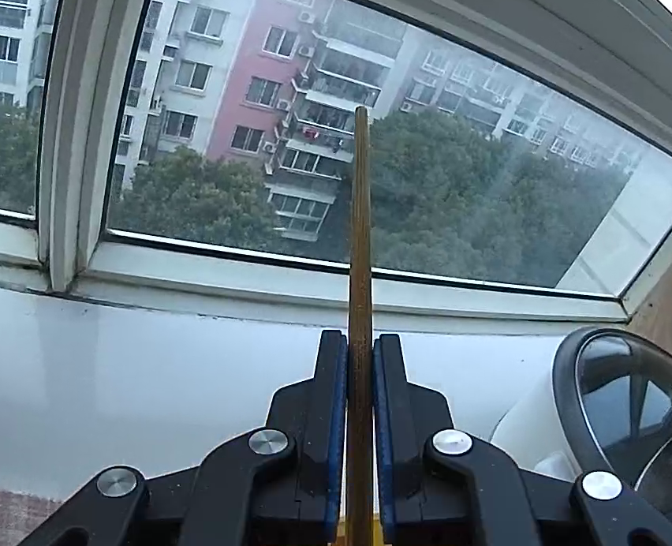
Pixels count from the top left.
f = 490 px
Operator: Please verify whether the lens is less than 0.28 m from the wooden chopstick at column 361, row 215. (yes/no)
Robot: yes
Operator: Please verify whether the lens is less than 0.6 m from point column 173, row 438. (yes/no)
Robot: yes
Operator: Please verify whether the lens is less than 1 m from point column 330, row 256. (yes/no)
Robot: yes
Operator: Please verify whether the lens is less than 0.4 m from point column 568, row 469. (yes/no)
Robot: yes
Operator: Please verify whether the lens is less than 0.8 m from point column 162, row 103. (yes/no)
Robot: yes
